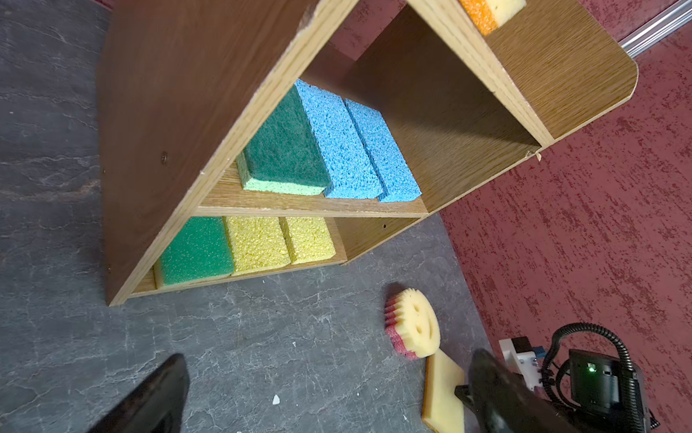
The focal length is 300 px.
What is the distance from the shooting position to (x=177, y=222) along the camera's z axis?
0.173 metres

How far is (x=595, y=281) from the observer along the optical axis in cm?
69.3

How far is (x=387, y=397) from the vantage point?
44.7 centimetres

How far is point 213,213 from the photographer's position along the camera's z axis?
0.181 m

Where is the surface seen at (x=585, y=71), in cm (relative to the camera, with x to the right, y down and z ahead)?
(23.1, -13.2, 29.6)

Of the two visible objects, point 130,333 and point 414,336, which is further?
point 414,336

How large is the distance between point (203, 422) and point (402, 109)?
405 millimetres

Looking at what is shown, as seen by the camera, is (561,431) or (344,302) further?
(344,302)

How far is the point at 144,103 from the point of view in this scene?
0.201m

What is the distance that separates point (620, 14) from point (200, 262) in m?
0.900

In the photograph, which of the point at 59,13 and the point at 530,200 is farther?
the point at 530,200

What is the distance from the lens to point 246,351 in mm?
329

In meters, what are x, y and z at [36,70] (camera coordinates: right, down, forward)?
(-0.330, -0.146, 0.291)

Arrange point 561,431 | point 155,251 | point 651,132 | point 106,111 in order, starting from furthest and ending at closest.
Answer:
point 651,132 → point 106,111 → point 155,251 → point 561,431

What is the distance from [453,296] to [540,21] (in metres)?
0.549

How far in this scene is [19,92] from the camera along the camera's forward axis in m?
0.271

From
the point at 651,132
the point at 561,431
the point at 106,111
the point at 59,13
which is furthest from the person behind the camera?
the point at 651,132

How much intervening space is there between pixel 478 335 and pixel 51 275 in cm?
76.2

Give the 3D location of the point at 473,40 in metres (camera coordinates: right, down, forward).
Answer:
(0.055, -0.072, 0.129)

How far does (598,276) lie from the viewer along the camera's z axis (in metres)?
0.691

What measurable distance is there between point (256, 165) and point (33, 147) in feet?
0.825

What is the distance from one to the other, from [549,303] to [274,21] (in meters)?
0.850

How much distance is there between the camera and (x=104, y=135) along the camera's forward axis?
0.936 feet
